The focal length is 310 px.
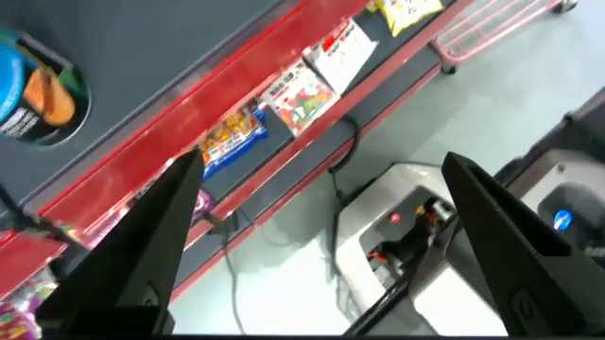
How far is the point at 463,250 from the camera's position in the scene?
0.306 m

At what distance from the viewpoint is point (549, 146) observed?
34.2 centimetres

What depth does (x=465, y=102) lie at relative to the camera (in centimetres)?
117.2

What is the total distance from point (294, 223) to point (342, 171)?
0.833 feet

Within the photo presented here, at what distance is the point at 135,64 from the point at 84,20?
5.4cm

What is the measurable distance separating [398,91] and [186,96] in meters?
0.980

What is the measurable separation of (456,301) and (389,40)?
55.7 cm

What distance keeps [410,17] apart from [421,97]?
553 mm

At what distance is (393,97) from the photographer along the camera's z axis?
1072mm

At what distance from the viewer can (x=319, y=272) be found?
3.650 feet

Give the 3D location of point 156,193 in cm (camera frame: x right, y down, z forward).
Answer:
(-4.6, 0.5, 9.7)

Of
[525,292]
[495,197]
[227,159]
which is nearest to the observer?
[525,292]

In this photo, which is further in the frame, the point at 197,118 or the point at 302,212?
the point at 302,212

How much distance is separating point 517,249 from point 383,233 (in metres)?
0.876

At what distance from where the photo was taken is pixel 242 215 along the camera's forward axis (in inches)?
39.91

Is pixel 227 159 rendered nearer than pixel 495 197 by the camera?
No

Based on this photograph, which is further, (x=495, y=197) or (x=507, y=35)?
(x=507, y=35)

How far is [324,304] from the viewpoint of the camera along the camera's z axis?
3.646ft

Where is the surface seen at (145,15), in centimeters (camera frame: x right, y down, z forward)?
(-11.5, -11.7, 22.3)

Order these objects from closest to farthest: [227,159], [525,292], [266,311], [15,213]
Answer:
[525,292] → [15,213] → [227,159] → [266,311]

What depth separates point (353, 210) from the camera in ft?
3.001

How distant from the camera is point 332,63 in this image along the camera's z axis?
626 mm

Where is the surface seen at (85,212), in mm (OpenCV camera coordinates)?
(-161, 27, 227)
